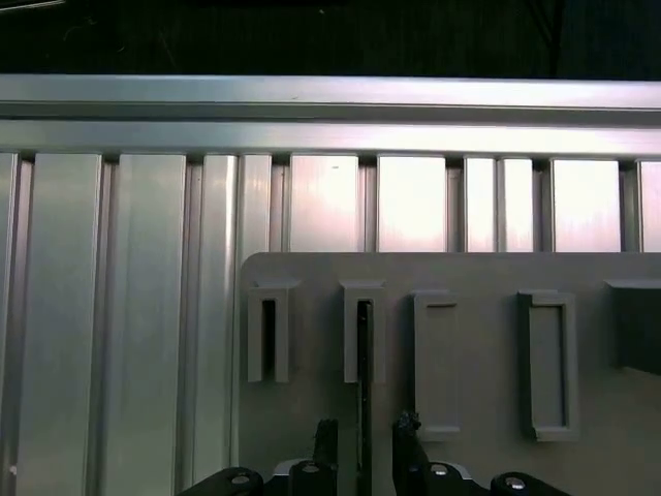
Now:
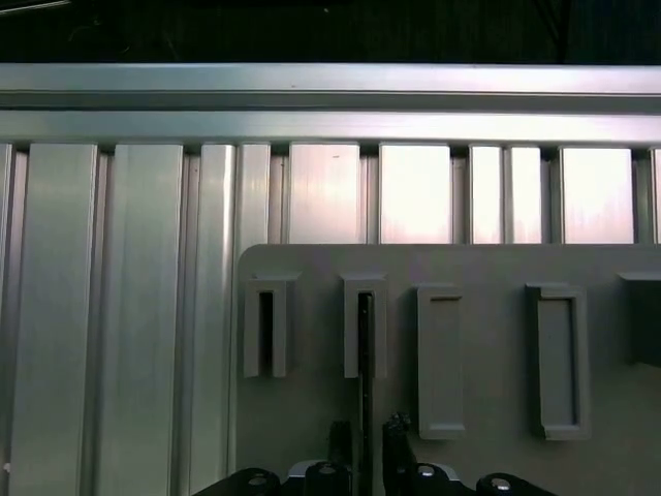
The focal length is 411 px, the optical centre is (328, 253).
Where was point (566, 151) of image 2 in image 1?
[557, 163]
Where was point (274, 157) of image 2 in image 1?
[275, 167]
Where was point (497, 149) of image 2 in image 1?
[490, 160]
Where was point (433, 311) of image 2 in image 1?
[429, 318]
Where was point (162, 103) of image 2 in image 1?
[165, 114]
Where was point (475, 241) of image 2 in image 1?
[469, 249]
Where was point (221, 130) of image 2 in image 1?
[223, 141]
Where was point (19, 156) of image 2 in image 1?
[24, 165]
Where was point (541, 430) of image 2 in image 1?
[532, 431]
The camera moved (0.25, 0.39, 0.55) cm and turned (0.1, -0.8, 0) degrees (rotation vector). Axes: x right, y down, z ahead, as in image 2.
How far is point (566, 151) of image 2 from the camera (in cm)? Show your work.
Match in image 1: (557, 163)
Lens distortion: small
Without the rotation = (557, 163) rotated by (-0.1, 0.8, 0) degrees = (564, 163)
Parallax in y = 163 − 151 = 12 px
Pixels from centre = 163 − 253 = -90 px
Depth = (focal length × move down − pixels from centre × move ahead) / parallax = (411 × 0.39 − (-90) × 0.55) / 12 = (160.29 − (-49.5)) / 12 = 209.79 / 12 = 17.5 cm
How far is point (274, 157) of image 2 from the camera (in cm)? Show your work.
Match in image 1: (275, 167)
Lens distortion: small
Without the rotation = (275, 167) rotated by (-0.1, 0.8, 0) degrees = (281, 168)
Parallax in y = 168 − 157 = 11 px
Pixels from centre = 168 − 253 = -85 px
Depth = (focal length × move down − pixels from centre × move ahead) / parallax = (411 × 0.39 − (-85) × 0.55) / 11 = (160.29 − (-46.75)) / 11 = 207.04 / 11 = 18.8 cm
